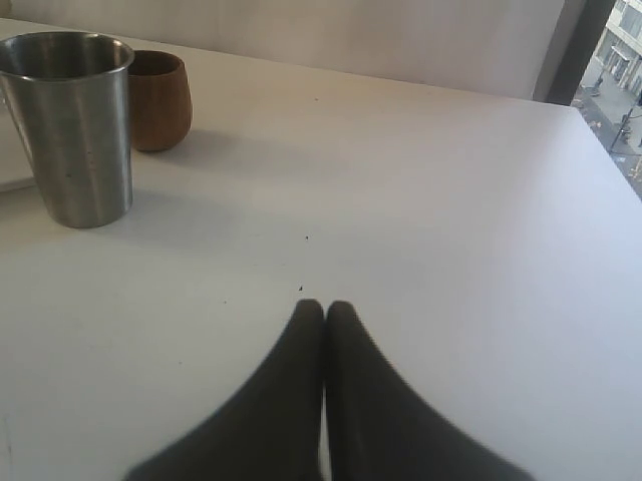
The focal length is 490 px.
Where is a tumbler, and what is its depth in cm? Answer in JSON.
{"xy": [75, 131], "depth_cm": 30.9}
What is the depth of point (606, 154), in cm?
57.3
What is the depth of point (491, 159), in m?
0.528
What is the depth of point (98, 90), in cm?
30.1
